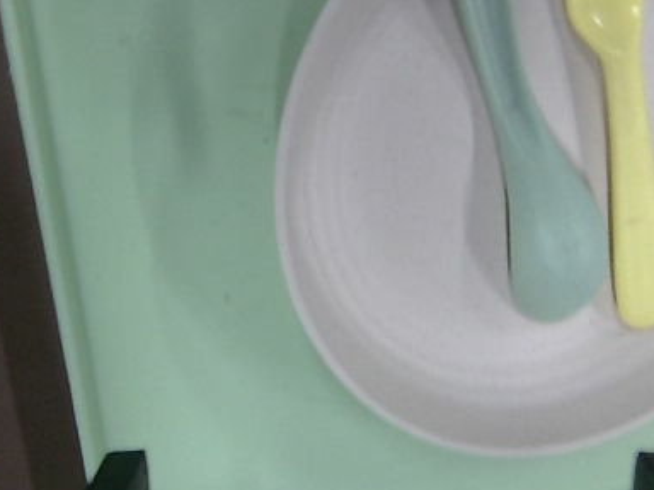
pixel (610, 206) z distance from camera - 284 millimetres
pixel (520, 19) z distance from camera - 265 millimetres
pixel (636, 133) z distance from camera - 273 millimetres
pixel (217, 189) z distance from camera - 258 millimetres
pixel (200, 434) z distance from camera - 283 millimetres
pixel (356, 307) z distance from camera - 275 millimetres
